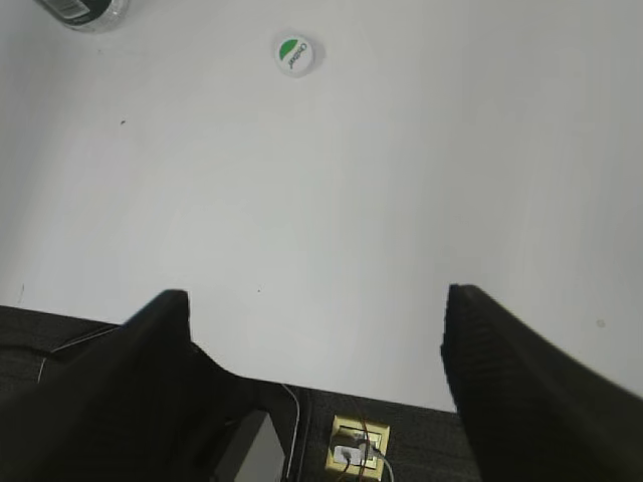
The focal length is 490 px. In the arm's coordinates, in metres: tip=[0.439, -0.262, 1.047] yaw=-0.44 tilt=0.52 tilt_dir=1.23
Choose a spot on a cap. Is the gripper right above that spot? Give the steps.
Cap: pixel (294, 55)
Going straight down, the gripper lands at: (331, 286)
Offset right in the picture: about -0.028 m
Offset up in the picture: about 0.185 m
Picture right, in the arm's axes = (cos(yaw), sin(yaw)) = (cos(-0.44), sin(-0.44)) = (0.905, -0.426)
Picture up, in the arm's axes = (-sin(yaw), cos(yaw)) = (0.426, 0.905)
Move = offset right * picture right + offset up * picture up = -0.028 * (0.905, -0.426) + 0.185 * (0.426, 0.905) = (0.053, 0.179) m
Target = tip + move = (0.439, -0.262) + (0.053, 0.179) = (0.492, -0.083) m
Length of the move = sqrt(0.053^2 + 0.179^2) = 0.187 m
Lined up (within 0.02 m)? 0.187 >= 0.02, so no
